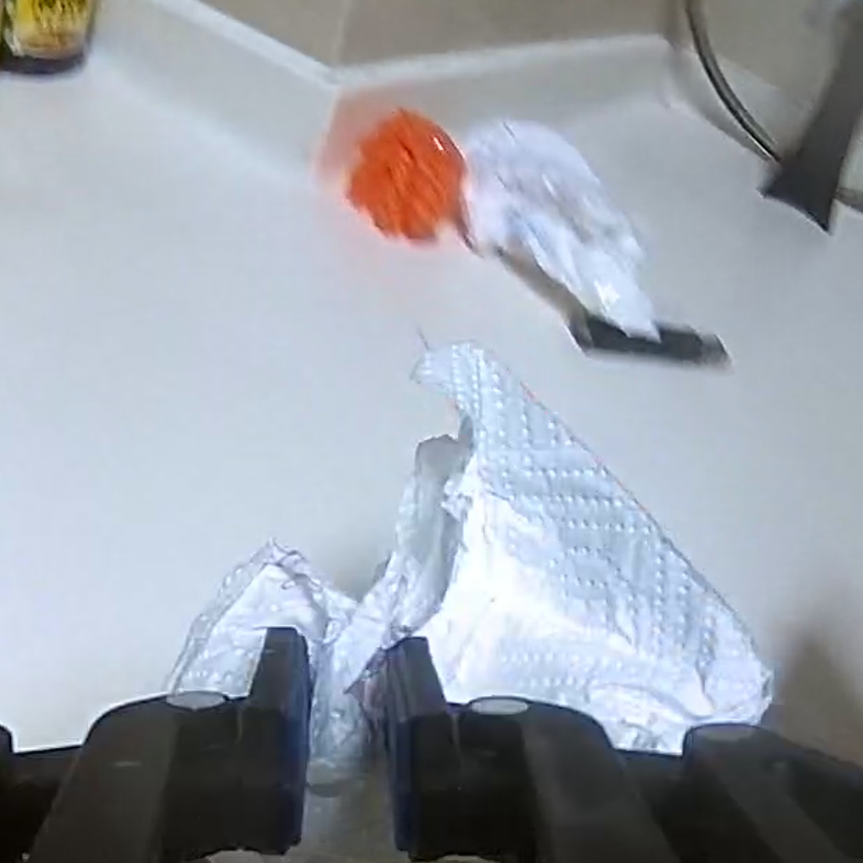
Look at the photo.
- Is the orange scrap narrow enough to fit between fingers that open to 79 millimeters?
= yes
- Toward the orange scrap located at x=406, y=175, how far does the white tissue located at x=531, y=195 need to go in each camera direction: left/right, up/down, forward/back? Measure in millimetres. Positive means right and down and forward.
= (-60, -10, +6)
